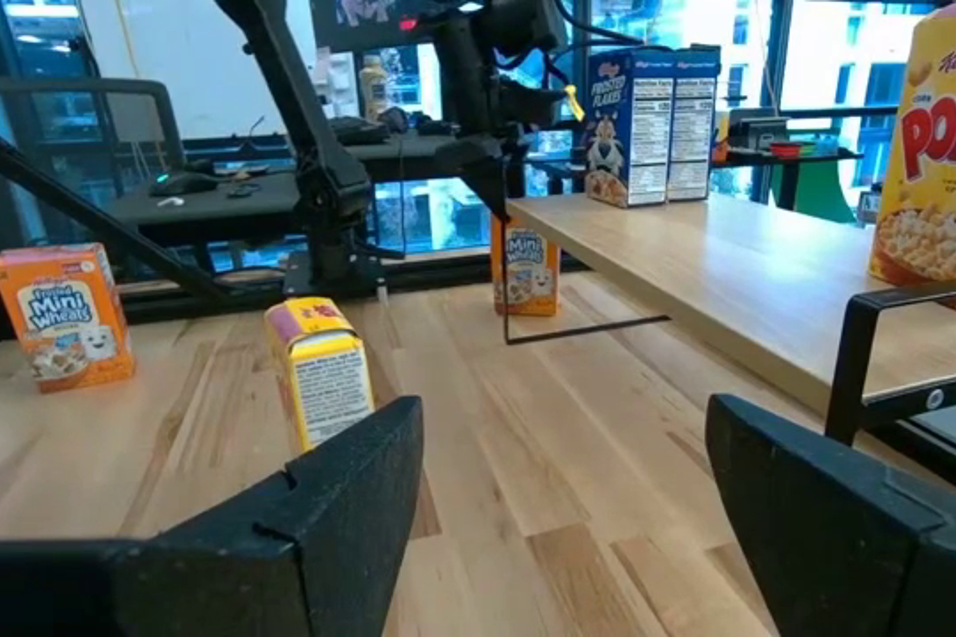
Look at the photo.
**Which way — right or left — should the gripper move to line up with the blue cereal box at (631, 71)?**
right

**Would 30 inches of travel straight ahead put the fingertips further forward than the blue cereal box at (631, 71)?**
yes

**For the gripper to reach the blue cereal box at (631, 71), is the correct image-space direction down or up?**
up

